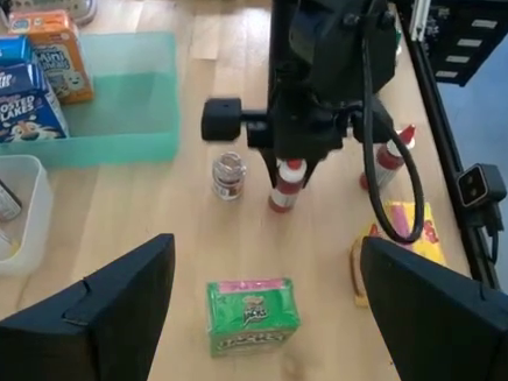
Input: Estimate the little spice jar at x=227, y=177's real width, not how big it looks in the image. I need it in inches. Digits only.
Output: 1.5
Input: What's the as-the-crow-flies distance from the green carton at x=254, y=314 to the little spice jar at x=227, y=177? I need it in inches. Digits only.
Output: 7.3
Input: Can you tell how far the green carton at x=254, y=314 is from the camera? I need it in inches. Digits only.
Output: 11.6
